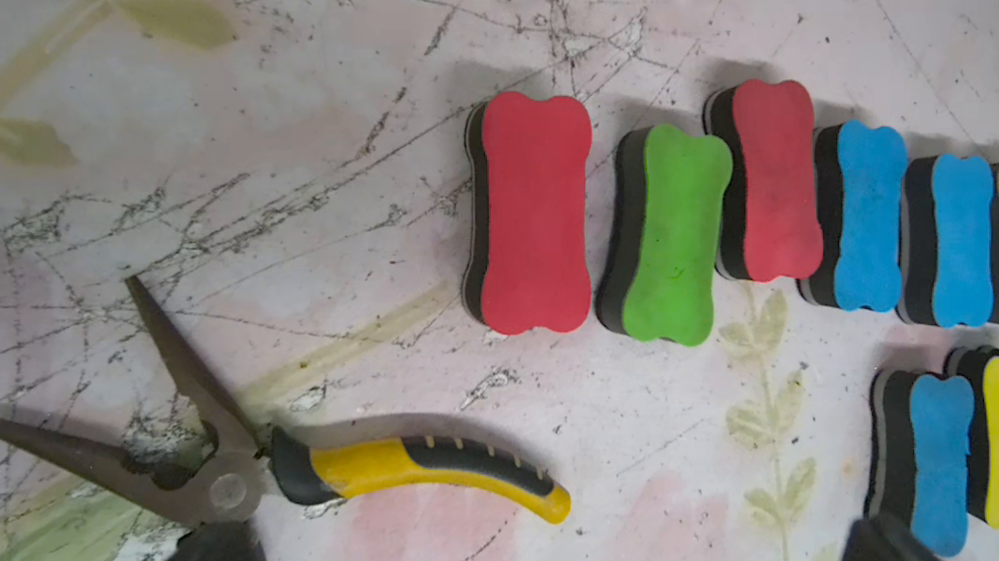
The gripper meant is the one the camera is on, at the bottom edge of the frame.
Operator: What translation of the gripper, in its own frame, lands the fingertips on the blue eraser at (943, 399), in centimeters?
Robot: In the end effector's own frame, reaching the blue eraser at (943, 399) takes a move of 17.1 centimeters to the right, 10.6 centimeters down and 14.3 centimeters forward.
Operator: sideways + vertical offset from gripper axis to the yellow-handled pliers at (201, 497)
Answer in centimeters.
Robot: Move 9.4 centimeters to the left and 5.6 centimeters down.
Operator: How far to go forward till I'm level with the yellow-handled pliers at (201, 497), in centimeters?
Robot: 5.6 centimeters more.
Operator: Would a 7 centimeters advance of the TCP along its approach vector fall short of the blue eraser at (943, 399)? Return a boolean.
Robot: true
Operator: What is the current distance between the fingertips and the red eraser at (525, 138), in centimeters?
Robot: That's about 12.5 centimeters.
